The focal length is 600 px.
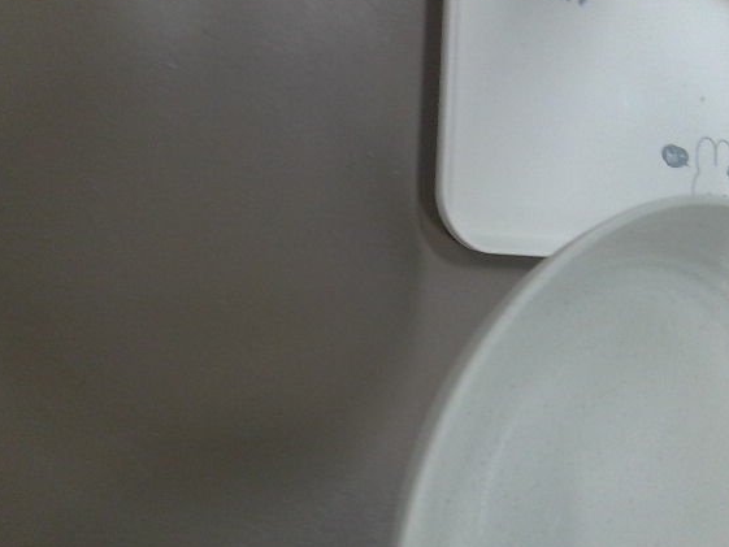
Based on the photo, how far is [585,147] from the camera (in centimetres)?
40.0

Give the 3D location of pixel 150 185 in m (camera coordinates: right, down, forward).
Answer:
(-0.099, -0.041, 0.277)

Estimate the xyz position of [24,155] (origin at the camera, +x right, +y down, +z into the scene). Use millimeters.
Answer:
(-146, -51, 256)

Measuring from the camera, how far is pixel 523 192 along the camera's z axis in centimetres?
37.5

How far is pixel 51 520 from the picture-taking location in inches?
10.05

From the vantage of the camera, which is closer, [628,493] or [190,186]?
[628,493]

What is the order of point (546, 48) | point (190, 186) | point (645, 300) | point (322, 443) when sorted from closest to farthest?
point (645, 300)
point (190, 186)
point (322, 443)
point (546, 48)

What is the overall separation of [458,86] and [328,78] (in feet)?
0.27

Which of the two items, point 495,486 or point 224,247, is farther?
point 224,247

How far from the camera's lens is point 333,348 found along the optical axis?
318 millimetres

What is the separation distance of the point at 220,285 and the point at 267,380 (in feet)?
0.17

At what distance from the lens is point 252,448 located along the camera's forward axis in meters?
0.30

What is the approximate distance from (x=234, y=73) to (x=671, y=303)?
0.718 feet

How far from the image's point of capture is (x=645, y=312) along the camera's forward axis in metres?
0.20

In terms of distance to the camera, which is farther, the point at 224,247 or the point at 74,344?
the point at 224,247

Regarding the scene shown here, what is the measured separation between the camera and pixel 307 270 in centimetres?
31.3

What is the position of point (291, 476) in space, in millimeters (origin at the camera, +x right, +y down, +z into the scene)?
(-37, 103, 305)

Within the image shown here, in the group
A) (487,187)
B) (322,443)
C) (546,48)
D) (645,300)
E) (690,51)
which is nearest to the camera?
(645,300)

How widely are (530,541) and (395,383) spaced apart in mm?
153

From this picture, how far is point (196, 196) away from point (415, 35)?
0.515 feet

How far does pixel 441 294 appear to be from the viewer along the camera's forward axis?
347 mm

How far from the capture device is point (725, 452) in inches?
8.59

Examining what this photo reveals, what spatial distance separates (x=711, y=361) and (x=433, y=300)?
154mm
